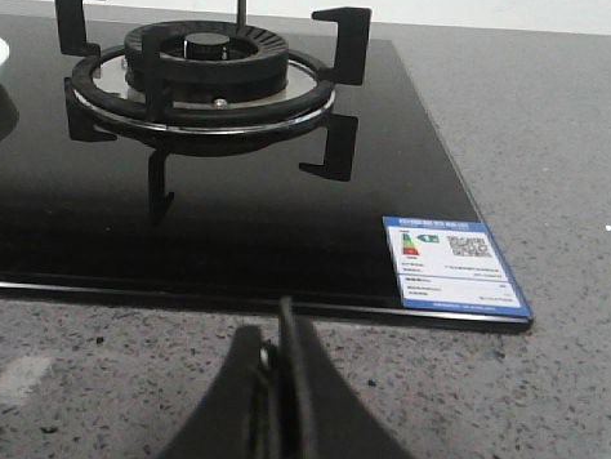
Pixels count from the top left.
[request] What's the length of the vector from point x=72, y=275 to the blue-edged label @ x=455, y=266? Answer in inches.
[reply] ~6.0 inches
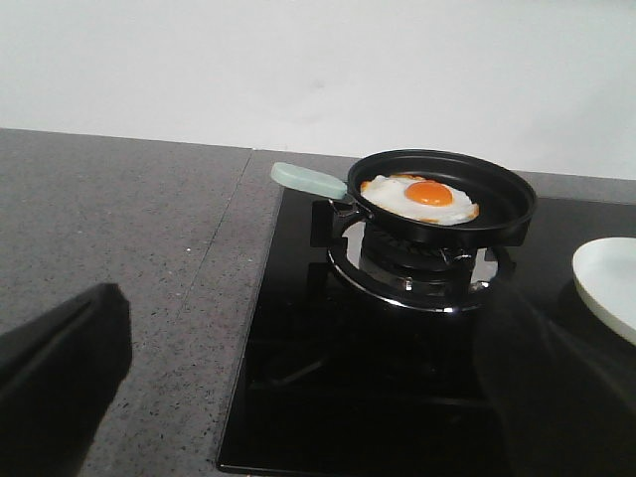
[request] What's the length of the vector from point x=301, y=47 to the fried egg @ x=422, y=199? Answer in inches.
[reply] ~12.6 inches
